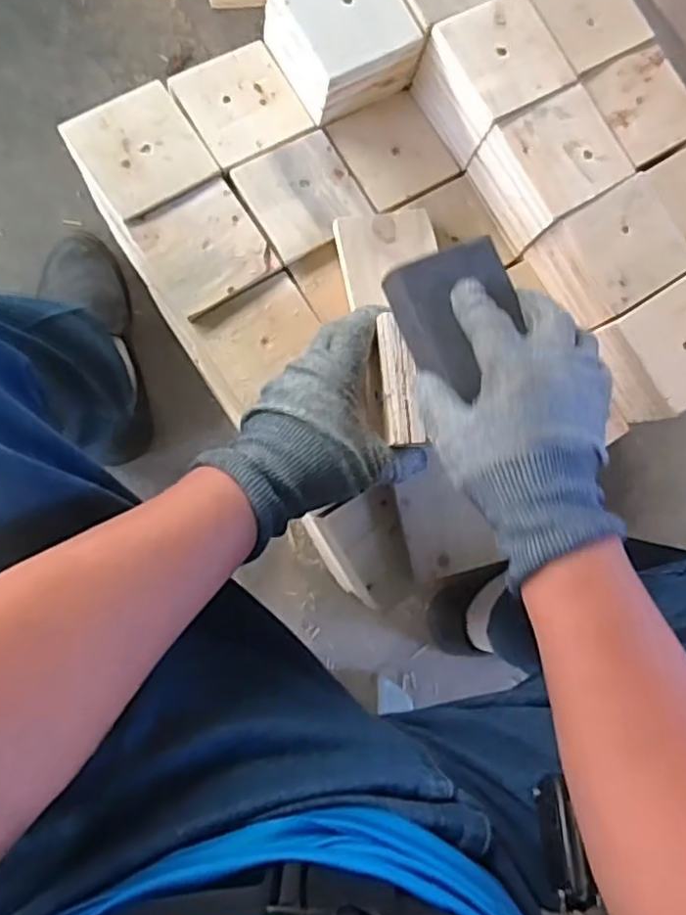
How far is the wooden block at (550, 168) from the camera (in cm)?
56.4
